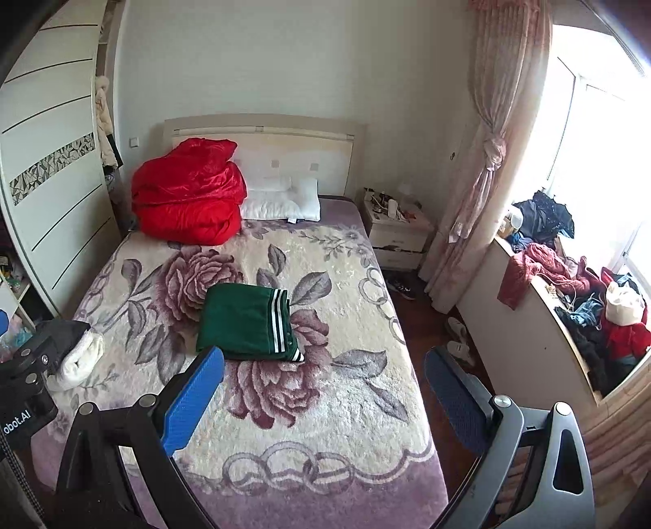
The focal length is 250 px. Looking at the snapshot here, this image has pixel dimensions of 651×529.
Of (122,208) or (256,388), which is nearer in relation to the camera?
(256,388)

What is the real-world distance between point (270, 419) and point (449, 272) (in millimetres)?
1400

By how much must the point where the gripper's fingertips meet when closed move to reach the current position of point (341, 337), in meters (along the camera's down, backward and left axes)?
(0.191, -0.819, -0.066)

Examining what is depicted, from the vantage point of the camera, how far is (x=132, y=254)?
107.9 centimetres

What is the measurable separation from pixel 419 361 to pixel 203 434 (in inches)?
47.74

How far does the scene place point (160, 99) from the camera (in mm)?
1169

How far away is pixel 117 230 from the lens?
151.8 centimetres

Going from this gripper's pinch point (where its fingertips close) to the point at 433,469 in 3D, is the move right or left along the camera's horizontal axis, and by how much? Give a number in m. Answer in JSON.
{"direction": "right", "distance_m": 0.364}

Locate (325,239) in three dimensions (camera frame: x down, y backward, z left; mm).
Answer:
(-217, -1394, -9)

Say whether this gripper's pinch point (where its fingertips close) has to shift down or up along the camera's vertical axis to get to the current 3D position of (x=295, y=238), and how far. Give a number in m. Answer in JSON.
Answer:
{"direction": "up", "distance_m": 0.254}

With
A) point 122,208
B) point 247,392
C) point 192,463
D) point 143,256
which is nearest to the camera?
point 192,463

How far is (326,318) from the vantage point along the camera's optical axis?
100.9 cm

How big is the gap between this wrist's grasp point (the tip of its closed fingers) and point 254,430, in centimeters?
70.6

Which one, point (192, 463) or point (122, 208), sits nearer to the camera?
point (192, 463)

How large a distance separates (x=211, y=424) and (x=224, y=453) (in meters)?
0.103

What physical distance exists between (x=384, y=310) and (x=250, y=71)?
1.668 metres

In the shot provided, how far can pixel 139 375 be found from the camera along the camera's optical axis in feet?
2.218

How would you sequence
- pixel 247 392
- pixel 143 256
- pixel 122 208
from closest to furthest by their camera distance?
pixel 247 392 < pixel 143 256 < pixel 122 208

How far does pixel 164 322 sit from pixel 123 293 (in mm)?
314

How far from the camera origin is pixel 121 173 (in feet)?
4.714

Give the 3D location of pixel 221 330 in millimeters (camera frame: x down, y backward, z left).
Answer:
(186, -843, 369)

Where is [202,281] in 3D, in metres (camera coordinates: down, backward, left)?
(0.013, -1.048, 0.545)

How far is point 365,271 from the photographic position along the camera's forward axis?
1250mm

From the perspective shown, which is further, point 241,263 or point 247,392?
point 241,263

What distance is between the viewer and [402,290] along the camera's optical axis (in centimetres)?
178.1

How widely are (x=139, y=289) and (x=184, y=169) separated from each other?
0.646m

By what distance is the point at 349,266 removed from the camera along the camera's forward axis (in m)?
1.261
